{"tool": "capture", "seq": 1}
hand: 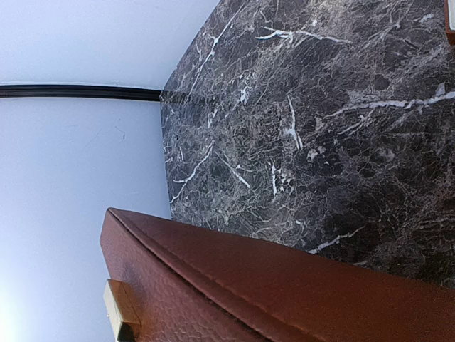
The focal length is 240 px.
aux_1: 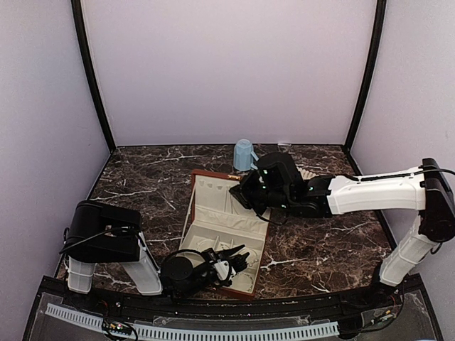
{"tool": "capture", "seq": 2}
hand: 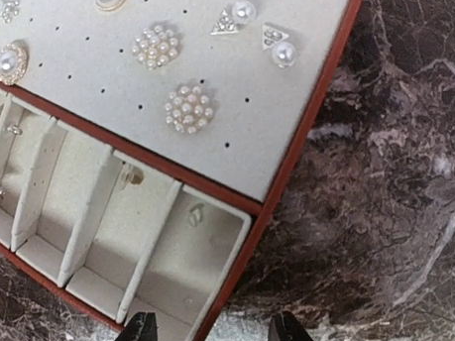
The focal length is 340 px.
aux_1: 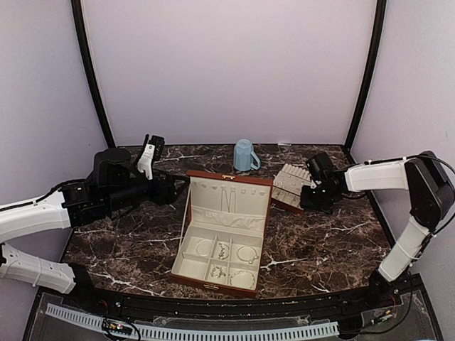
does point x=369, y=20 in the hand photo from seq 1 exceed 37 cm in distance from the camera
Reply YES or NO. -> NO
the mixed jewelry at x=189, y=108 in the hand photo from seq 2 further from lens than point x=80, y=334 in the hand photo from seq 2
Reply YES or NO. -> NO
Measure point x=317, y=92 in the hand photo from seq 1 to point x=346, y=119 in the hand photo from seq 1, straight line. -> roughly 5.0 cm
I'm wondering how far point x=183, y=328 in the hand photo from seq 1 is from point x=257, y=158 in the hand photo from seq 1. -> roughly 30.8 cm
